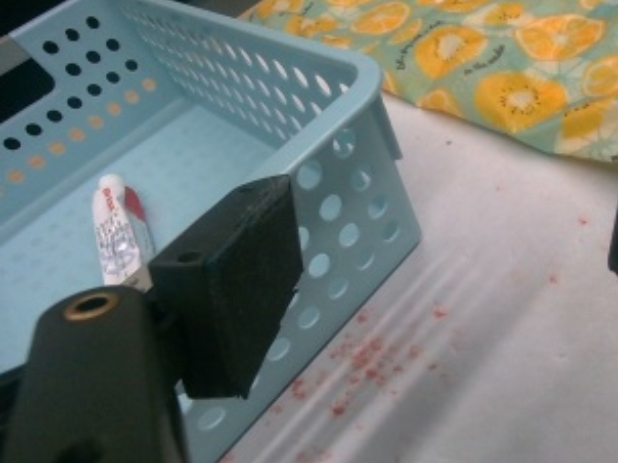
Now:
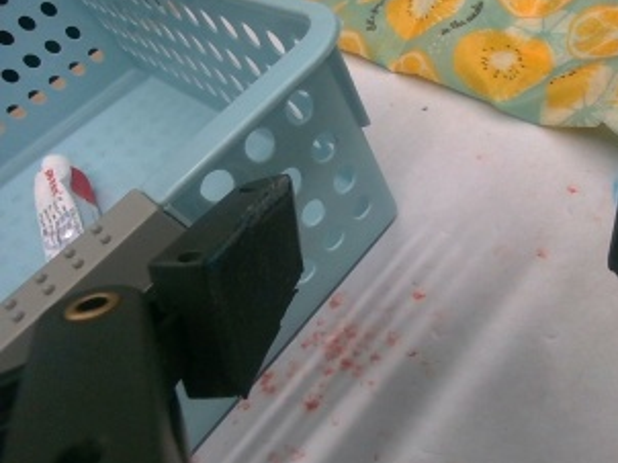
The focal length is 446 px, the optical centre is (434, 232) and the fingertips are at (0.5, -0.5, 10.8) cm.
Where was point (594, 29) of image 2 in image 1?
[606, 75]
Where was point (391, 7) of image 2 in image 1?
[420, 48]
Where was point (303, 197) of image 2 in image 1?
[341, 221]
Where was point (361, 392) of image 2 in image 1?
[384, 400]
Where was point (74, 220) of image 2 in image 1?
[128, 234]
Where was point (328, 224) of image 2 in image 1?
[361, 245]
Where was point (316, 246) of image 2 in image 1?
[348, 265]
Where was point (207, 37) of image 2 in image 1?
[257, 75]
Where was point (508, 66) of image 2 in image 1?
[525, 104]
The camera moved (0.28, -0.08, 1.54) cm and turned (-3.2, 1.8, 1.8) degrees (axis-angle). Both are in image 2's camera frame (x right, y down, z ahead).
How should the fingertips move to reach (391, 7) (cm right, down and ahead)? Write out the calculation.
Match in image 1: (420, 48)
Lens distortion: small
Without the rotation = (420, 48) rotated by (3.2, -1.8, -1.8) degrees = (399, 19)
Shift in y = 19 - 7 = 12 px
Pixels from centre = 19 - 232 = -213 px
Depth = (focal length * move down - pixels from centre * move ahead) / shift = (446 * (-0.08) - (-213) * 1.54) / 12 = (-35.68 - (-328.02)) / 12 = 292.34 / 12 = 24.4 cm
Right of the camera ~ -2.4 cm
Down from the camera ~ -12.5 cm
Offset = (right, down, depth) - fingertips = (-2.4, -12.5, 24.4) - (0.5, -0.5, 10.8) = (-2.9, -12.0, 13.6) cm
Between the fingers? no
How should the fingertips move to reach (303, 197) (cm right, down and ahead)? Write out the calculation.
Match in image 1: (341, 221)
Lens distortion: small
Without the rotation = (341, 221) rotated by (3.2, -1.8, -1.8) degrees = (325, 199)
Shift in x = 325 - 303 = 22 px
Pixels from centre = 325 - 434 = -109 px
Depth = (focal length * move right - pixels from centre * move ahead) / shift = (446 * 0.28 - (-109) * 1.54) / 22 = (124.88 - (-167.86)) / 22 = 292.74 / 22 = 13.3 cm
Right of the camera = (x - centre x) * depth / focal length = (303 - 434) * 13.3 / 446 = -3.9 cm
Down from the camera = (y - centre y) * depth / focal length = (197 - 232) * 13.3 / 446 = -1.0 cm
Offset = (right, down, depth) - fingertips = (-3.9, -1.0, 13.3) - (0.5, -0.5, 10.8) = (-4.4, -0.5, 2.5) cm
Between the fingers? no
